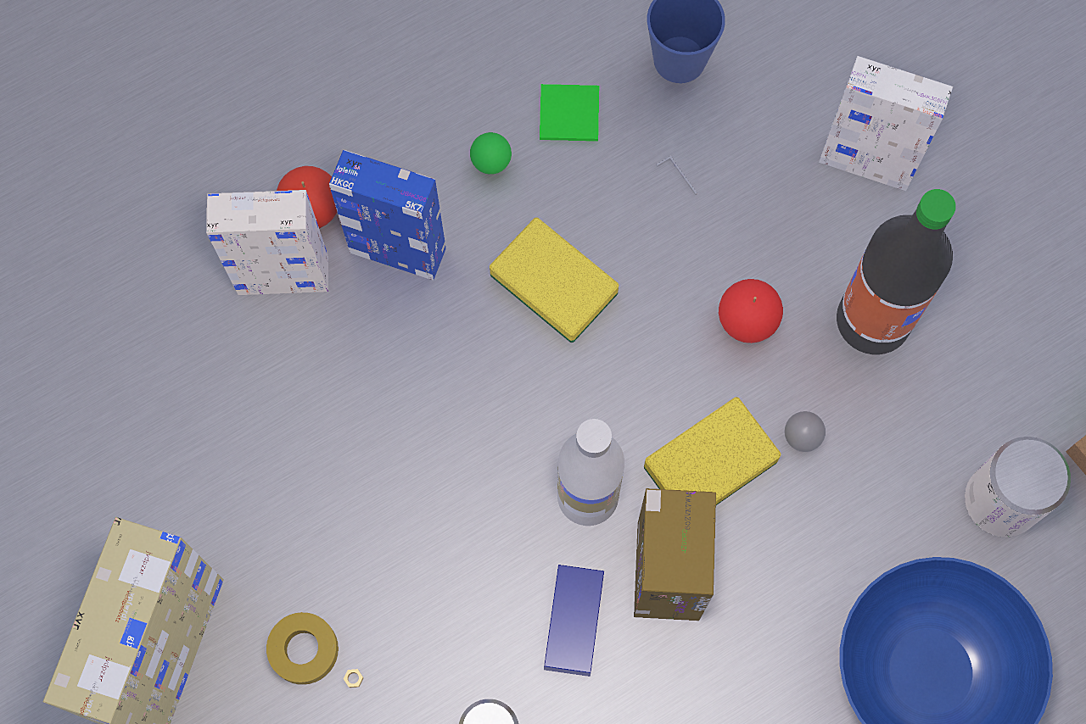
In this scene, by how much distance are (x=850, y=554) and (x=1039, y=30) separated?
609 millimetres

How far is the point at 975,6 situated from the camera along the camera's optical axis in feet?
6.114

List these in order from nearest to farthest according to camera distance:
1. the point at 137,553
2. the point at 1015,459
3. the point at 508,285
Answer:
1. the point at 137,553
2. the point at 1015,459
3. the point at 508,285

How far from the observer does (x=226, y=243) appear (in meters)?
1.631

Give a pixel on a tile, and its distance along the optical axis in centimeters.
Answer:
(569, 112), 182.2 centimeters

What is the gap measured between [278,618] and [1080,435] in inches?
31.66

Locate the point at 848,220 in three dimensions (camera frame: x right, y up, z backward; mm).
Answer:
(313, 145, -1791)

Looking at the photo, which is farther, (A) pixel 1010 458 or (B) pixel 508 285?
(B) pixel 508 285

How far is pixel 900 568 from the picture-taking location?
5.308ft

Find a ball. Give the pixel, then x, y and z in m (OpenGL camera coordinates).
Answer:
(490, 153), at (-0.053, 0.212, -1.770)

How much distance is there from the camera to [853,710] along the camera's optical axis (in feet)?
5.177

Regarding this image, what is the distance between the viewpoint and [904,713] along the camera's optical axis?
1639 millimetres

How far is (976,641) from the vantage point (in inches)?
65.25

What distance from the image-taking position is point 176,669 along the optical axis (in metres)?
1.603

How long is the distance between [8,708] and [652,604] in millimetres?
616

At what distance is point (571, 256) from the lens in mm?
1753

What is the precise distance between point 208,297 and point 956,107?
0.800 metres

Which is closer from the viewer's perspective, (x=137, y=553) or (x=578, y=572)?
(x=137, y=553)

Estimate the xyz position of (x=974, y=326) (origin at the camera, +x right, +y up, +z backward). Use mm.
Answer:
(434, 35, -1757)
